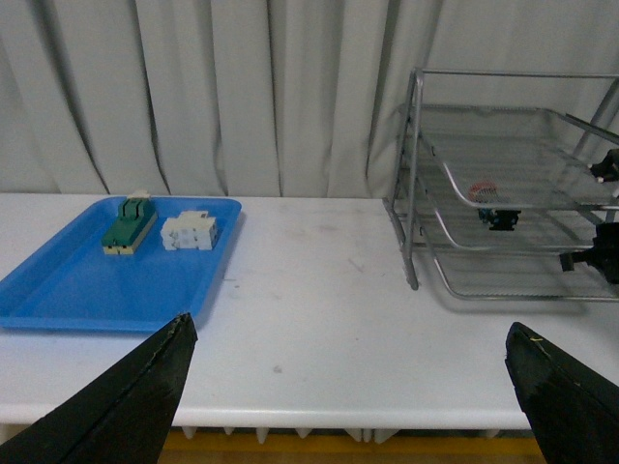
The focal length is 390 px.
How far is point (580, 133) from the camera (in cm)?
60.7
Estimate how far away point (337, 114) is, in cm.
65.7
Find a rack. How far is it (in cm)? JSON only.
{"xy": [503, 145], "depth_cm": 68.5}
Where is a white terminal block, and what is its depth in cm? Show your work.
Position in the image: (189, 233)
Opposite edges: (161, 230), (216, 230)
Size in pixels = 216 - 161 = 55 px
Real size ≈ 8.3 cm
Distance = focal length × real size / size in pixels = 390 × 8.3 / 55 = 58.9 cm
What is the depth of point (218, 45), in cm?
60.0
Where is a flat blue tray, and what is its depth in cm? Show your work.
Position in the image: (88, 291)
Opposite edges: (23, 262), (221, 267)
Size in pixels = √((221 - 23)² + (267 - 262)²) = 198 px
Real size ≈ 27.3 cm
Distance = focal length × real size / size in pixels = 390 × 27.3 / 198 = 53.8 cm
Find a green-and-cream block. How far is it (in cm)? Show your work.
Position in the image: (129, 227)
Opposite edges: (116, 218), (145, 236)
Size in pixels = √((145 - 116)² + (236 - 218)²) = 34 px
Real size ≈ 5.6 cm
Distance = focal length × real size / size in pixels = 390 × 5.6 / 34 = 64.2 cm
